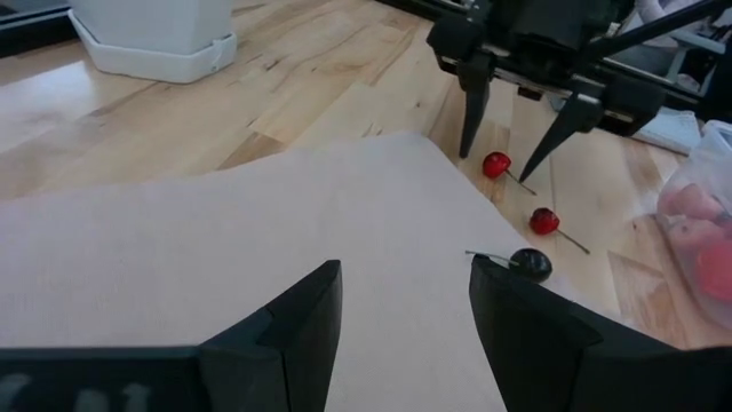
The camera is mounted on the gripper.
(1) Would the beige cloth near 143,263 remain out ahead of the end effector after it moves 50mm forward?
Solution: yes
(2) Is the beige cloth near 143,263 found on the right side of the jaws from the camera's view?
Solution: no
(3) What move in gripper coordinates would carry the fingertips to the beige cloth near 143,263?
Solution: 128mm to the left; 37mm down; 73mm forward
